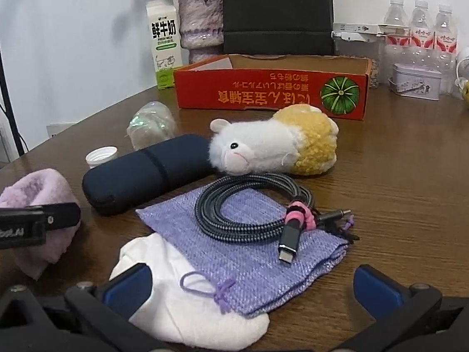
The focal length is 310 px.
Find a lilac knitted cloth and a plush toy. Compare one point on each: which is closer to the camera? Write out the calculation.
Lilac knitted cloth: pixel (268, 282), depth ~ 17.1 cm
Plush toy: pixel (295, 142), depth ~ 27.0 cm
Compare the depths: 17.1 < 27.0
Answer: lilac knitted cloth
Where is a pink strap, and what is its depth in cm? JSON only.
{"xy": [302, 213], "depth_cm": 21.0}
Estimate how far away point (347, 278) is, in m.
0.189
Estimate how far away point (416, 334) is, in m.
0.069
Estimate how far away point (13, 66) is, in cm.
108.8
